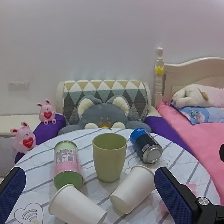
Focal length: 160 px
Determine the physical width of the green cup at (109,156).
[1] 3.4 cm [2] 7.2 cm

[2] 7.2 cm

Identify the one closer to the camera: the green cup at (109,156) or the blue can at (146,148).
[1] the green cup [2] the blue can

[1] the green cup

